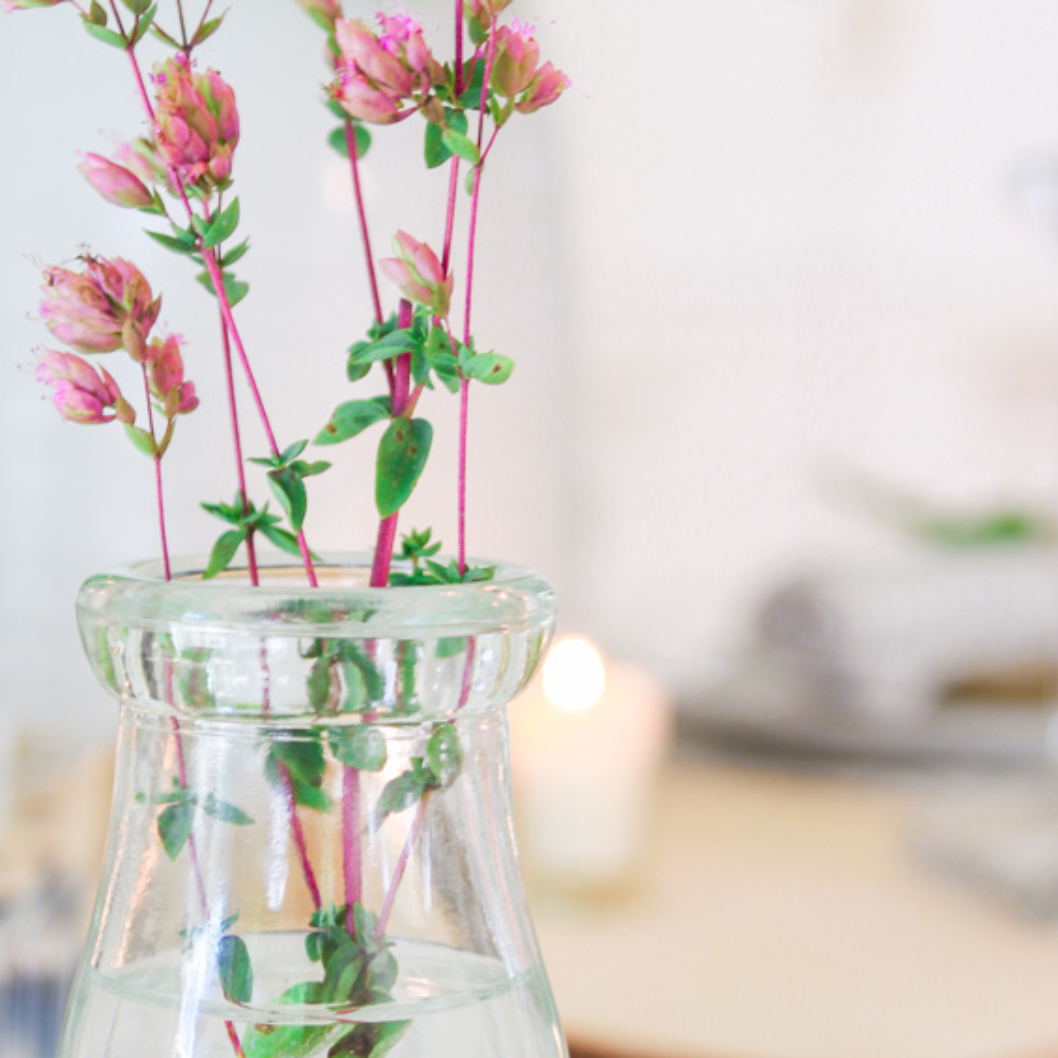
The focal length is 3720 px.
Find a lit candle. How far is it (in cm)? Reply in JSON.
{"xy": [587, 767], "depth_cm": 80.8}
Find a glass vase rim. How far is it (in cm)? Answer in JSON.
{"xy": [314, 604], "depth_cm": 43.1}
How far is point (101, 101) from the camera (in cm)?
85.6
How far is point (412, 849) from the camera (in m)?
0.441
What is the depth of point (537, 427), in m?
0.871
